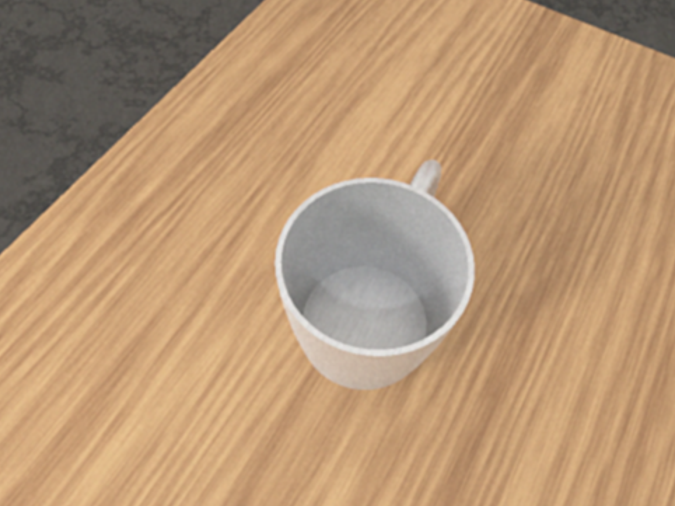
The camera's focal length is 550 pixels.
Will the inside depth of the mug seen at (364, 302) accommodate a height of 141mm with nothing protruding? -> no
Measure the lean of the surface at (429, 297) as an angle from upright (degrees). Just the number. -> 7
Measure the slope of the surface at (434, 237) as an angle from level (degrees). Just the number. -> 87
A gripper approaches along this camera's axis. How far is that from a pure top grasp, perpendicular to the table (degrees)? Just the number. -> 28
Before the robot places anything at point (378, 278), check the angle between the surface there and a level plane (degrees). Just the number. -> 1
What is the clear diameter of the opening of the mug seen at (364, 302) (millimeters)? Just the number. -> 80
